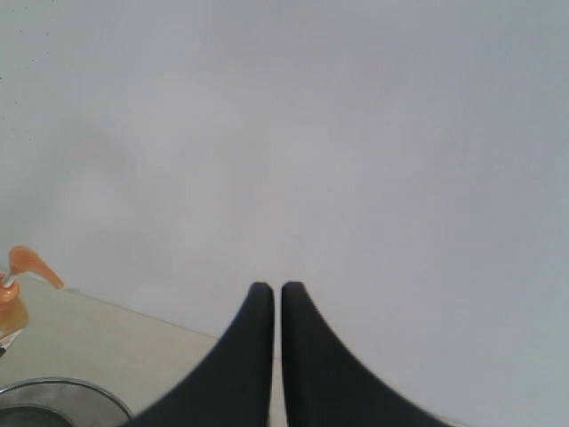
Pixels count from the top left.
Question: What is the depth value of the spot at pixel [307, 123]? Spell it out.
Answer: Six hundred seventy-four millimetres.

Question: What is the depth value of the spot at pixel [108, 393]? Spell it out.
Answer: Five hundred seventy-eight millimetres.

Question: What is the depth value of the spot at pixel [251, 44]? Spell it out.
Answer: Six hundred thirty-nine millimetres.

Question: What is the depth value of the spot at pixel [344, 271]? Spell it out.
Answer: Seven hundred sixty-five millimetres.

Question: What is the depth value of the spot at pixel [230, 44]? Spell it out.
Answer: Six hundred forty-one millimetres.

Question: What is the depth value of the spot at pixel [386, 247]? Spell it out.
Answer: Seven hundred thirty-nine millimetres.

